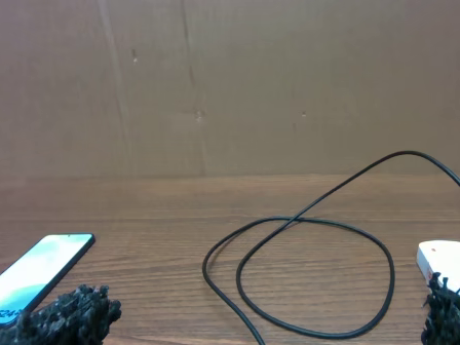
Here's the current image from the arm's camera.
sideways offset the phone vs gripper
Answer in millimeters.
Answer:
left: 285 millimeters
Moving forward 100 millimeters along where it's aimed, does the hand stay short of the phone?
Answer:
yes
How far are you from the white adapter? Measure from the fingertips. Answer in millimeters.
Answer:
329 millimeters
